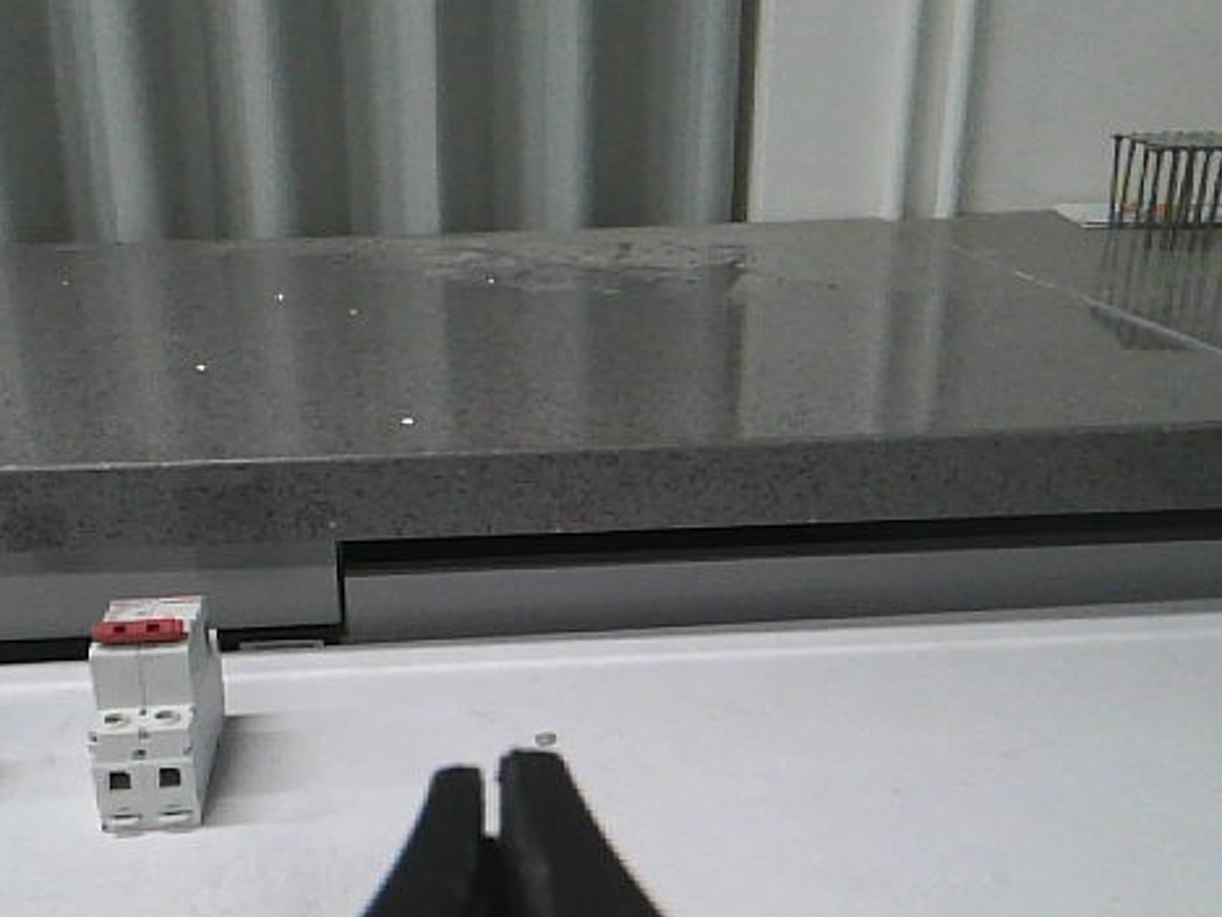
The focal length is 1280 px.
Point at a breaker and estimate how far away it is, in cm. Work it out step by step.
Pixel: (155, 667)
Edges: (156, 599), (156, 826)
Apparent span = 826 − 599 = 227 px
True span ≈ 8.2 cm
Distance from the camera = focal length × true span / apparent span = 1280 × 8.2 / 227 = 46.2 cm
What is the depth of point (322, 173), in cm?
113.4
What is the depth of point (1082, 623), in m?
0.603
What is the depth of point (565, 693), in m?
0.551
